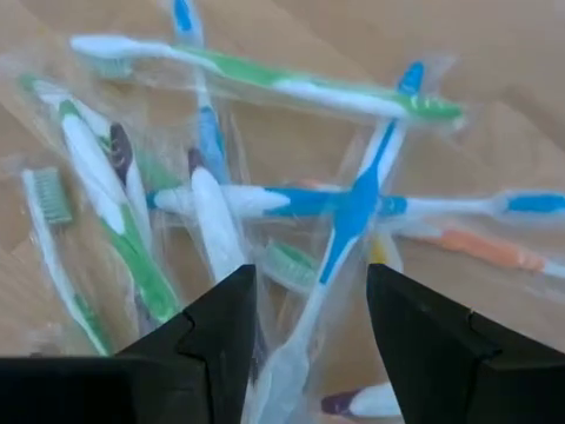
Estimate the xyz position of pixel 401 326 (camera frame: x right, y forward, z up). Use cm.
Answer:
(2.6, 8.3, -2.5)

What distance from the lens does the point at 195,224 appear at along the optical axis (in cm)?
16.6

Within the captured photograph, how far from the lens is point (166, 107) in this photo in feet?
0.631

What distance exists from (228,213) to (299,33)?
10.8 cm

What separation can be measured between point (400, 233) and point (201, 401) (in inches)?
5.36

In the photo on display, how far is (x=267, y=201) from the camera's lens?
16.1 centimetres

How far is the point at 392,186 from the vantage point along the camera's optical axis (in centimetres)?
18.4

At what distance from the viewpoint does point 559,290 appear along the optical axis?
17.4cm

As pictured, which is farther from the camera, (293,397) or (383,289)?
(293,397)

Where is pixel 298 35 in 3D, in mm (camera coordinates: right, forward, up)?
(8, 200, 92)

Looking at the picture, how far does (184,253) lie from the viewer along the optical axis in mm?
177

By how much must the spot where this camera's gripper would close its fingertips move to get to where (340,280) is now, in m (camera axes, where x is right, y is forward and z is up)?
(0.018, 0.064, -0.012)

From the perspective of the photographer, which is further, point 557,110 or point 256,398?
point 557,110

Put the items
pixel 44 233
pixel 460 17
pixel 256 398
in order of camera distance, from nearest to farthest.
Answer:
pixel 256 398
pixel 44 233
pixel 460 17

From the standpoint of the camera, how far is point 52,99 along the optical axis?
7.53 inches

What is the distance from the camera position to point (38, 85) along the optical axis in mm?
195

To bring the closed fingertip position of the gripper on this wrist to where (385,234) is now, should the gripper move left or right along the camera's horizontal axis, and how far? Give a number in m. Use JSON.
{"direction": "right", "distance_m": 0.038}

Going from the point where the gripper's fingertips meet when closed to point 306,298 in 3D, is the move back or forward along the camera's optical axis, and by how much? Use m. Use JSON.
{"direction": "forward", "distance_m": 0.055}

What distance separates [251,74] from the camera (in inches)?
6.74

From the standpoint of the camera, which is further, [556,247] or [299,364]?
[556,247]

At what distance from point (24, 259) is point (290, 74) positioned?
15.3 centimetres

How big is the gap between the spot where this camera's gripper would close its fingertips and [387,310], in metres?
0.026

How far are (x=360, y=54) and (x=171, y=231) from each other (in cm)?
13.1

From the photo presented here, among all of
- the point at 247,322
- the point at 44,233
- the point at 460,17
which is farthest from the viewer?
the point at 460,17

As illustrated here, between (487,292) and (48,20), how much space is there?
10.38 inches

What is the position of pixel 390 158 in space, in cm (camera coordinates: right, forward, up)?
(4.6, 16.3, 2.3)

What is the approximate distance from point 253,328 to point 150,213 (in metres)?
0.091
